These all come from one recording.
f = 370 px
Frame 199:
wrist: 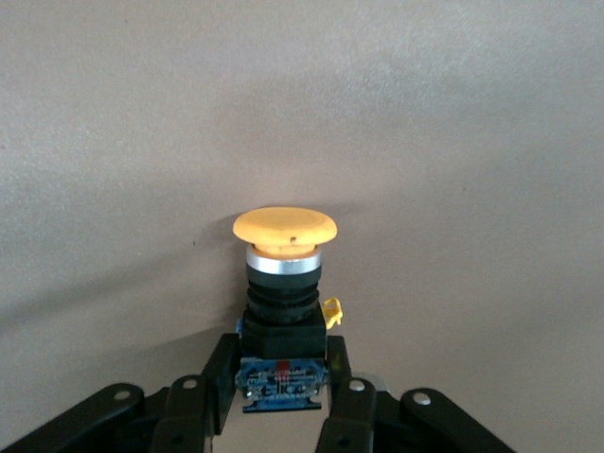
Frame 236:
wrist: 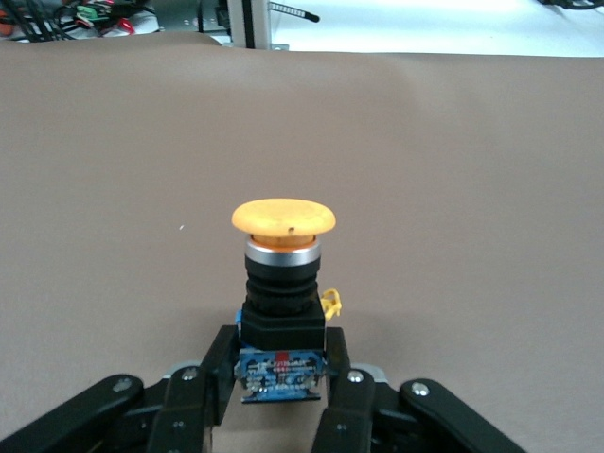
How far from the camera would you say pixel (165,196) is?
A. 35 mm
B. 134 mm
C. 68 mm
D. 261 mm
D
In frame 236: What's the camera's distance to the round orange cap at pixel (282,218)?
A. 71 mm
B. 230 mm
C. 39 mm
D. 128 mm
D
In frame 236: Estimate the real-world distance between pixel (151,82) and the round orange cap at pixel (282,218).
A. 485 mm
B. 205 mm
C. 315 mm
C
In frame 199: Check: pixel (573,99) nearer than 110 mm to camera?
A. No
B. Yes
A
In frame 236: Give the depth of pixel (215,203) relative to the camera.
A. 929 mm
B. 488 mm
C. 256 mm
C
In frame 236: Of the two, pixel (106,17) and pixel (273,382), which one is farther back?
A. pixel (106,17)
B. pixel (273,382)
A
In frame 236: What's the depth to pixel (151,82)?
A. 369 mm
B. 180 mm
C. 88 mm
A
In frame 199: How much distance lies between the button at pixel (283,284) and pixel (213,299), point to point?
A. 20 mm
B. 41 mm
B
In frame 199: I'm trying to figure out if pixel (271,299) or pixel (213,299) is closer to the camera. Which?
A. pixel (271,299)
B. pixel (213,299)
A
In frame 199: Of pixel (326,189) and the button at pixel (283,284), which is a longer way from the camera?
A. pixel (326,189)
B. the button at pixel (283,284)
A
